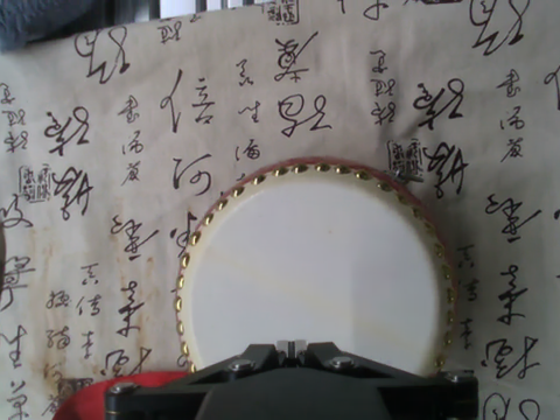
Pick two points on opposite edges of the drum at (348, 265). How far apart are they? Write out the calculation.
Actual span ≈ 15.7 cm
Opposite edges: (179, 263), (449, 267)
Apparent span = sqrt((449 - 179)^2 + (267 - 263)^2) = 270 px
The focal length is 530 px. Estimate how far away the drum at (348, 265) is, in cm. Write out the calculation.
Depth = focal length * actual span / apparent span = 530 * 15.7 / 270 = 30.8 cm
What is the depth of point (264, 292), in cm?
30.2
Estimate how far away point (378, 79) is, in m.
0.410
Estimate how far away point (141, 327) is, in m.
0.427
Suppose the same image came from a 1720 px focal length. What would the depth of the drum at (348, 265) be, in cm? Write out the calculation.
Depth = focal length * actual span / apparent span = 1720 * 15.7 / 270 = 100.0 cm
